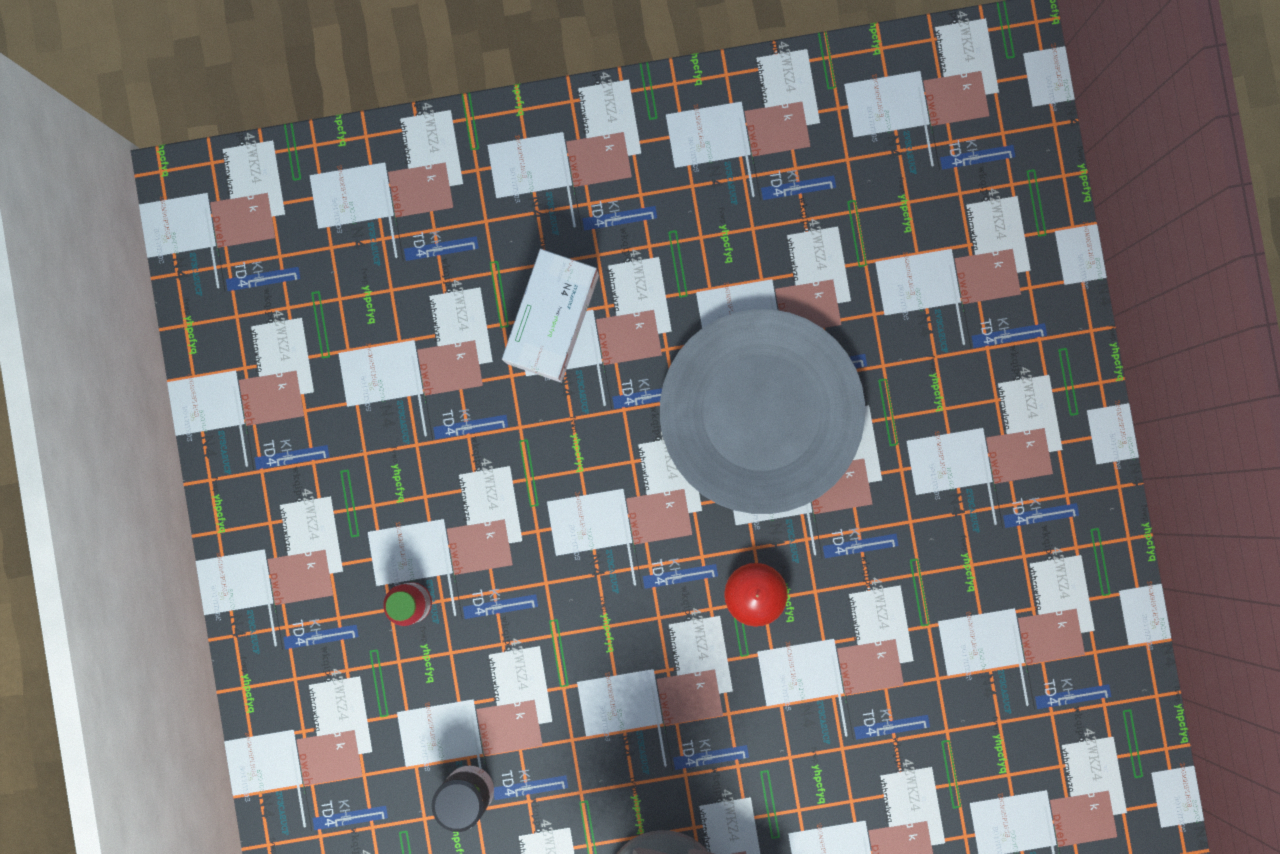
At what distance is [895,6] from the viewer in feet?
10.16

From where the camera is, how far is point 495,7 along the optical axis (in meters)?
3.11

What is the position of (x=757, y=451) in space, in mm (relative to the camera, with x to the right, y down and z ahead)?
(127, 26, 2339)

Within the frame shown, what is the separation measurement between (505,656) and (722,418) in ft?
1.14

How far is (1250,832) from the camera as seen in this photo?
2.12 metres

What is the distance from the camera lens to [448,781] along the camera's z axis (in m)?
2.20

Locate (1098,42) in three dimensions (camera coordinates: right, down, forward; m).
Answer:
(0.465, -0.390, 2.195)

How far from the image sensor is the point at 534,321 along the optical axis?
228.0 cm

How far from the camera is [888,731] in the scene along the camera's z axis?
2327mm

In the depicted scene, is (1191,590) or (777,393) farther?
(777,393)

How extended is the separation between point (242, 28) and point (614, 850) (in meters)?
1.40

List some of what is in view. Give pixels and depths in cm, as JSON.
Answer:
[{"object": "can", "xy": [462, 799], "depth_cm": 219.9}, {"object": "plate", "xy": [762, 411], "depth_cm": 234.0}]

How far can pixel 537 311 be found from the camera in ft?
7.48

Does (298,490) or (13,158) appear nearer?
(13,158)

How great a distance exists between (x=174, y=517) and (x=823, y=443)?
2.283 ft

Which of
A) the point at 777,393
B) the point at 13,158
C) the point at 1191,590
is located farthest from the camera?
the point at 777,393

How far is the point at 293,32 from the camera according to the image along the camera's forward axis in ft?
10.20

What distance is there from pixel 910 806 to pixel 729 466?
414 mm
